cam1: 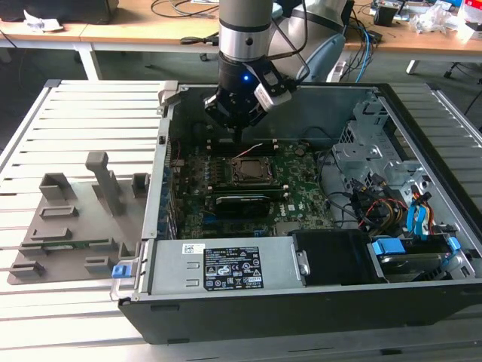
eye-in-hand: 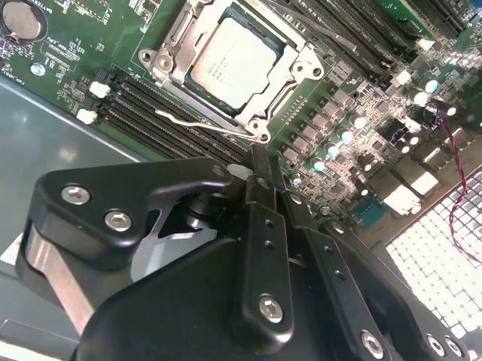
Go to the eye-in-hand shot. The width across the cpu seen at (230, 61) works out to four centimetres.
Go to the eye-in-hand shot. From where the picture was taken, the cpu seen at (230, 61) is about eighteen centimetres away.
